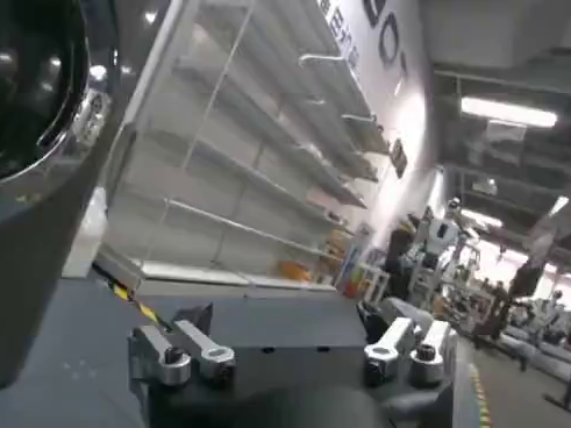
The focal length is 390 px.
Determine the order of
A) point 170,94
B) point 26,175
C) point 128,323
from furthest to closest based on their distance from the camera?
point 170,94 → point 128,323 → point 26,175

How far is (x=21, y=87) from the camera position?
26.27 inches

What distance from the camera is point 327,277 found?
4521mm

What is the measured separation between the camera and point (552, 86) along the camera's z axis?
4.834m

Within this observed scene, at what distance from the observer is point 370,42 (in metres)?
3.748

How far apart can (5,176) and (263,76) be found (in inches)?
78.26

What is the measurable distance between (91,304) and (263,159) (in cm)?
172.3

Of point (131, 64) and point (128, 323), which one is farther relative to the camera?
point (128, 323)

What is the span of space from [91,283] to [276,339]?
0.930m

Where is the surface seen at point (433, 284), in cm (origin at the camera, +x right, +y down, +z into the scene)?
(169.6, 81.1, 447.5)

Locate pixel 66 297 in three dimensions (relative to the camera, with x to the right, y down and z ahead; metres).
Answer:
(-0.813, 0.309, 1.387)

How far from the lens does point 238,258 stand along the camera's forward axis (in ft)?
9.835

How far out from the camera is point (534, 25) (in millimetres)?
4226

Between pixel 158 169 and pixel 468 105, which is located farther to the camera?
pixel 468 105

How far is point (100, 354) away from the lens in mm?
1078

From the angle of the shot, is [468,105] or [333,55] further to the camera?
[468,105]

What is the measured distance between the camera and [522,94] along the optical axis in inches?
224.23

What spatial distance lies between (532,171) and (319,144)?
6039mm

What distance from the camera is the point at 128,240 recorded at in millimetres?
2021

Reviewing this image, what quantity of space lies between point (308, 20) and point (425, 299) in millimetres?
3606

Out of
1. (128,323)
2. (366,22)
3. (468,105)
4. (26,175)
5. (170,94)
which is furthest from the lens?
(468,105)

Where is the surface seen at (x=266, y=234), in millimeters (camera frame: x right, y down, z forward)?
(-158, 170, 3201)

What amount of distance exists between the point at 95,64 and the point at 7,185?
0.260 m
